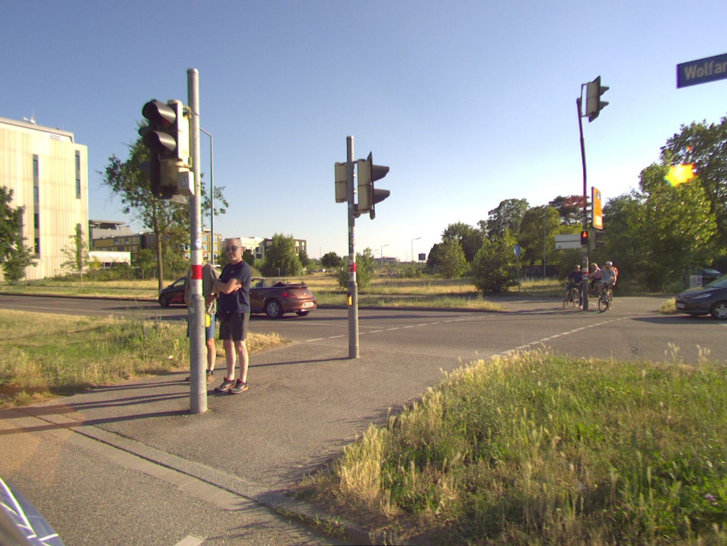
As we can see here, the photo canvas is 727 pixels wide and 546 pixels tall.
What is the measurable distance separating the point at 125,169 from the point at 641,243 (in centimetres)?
2933

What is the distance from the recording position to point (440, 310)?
17.2 meters

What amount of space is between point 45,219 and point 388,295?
7660 centimetres

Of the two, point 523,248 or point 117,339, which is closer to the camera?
point 117,339

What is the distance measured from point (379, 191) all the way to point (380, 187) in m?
0.07

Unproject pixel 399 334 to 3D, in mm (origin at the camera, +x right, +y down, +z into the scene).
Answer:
(772, 1249, 9540)

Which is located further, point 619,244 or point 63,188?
point 63,188

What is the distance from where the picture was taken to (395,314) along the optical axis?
1515cm

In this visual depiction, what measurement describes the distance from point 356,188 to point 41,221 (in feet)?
286

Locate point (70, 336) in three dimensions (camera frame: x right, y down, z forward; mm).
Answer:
(-5722, 1216, 8970)

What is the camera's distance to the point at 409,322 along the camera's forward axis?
12276 mm

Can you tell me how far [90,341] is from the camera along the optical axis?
27.8 ft

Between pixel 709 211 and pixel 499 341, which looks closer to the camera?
pixel 499 341

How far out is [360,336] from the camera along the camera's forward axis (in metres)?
9.26

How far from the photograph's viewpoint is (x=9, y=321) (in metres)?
11.7

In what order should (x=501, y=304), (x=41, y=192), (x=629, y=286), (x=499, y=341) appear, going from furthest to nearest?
(x=41, y=192), (x=629, y=286), (x=501, y=304), (x=499, y=341)

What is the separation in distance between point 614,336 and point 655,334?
1.08 m

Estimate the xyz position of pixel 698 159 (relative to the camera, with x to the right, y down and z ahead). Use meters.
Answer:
(40.66, -13.31, 54.21)

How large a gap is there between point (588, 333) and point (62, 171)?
91.2m

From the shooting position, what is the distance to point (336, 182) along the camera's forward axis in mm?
7322

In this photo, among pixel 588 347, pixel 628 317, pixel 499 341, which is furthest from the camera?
pixel 628 317

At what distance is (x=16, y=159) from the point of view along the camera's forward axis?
240 feet

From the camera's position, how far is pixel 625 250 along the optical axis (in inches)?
951
